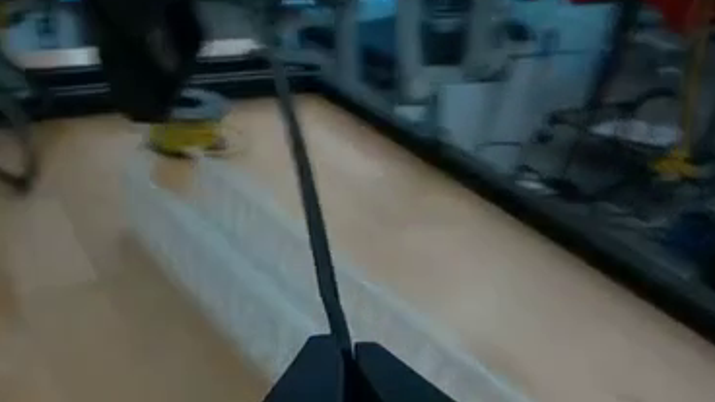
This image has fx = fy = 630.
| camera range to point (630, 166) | 2.72 m |
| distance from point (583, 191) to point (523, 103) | 1.02 m |
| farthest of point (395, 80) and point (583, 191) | point (583, 191) |
